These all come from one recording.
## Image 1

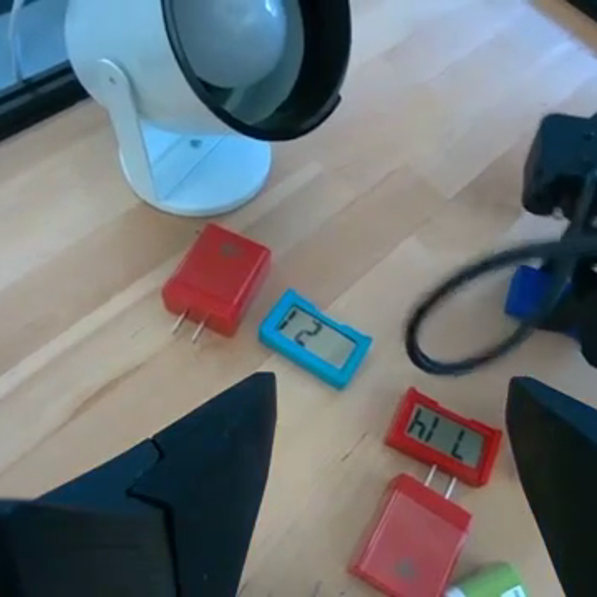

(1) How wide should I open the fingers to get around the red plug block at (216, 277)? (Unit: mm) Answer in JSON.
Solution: {"value_mm": 47}
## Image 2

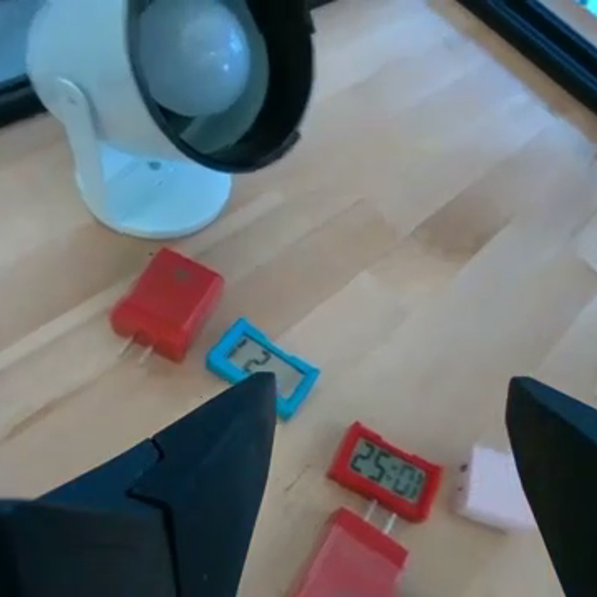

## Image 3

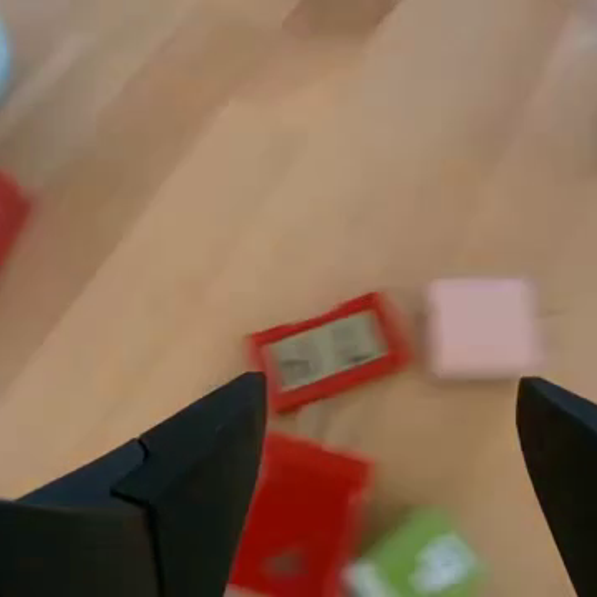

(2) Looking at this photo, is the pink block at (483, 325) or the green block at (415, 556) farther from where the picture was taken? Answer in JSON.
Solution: {"value": "pink block"}
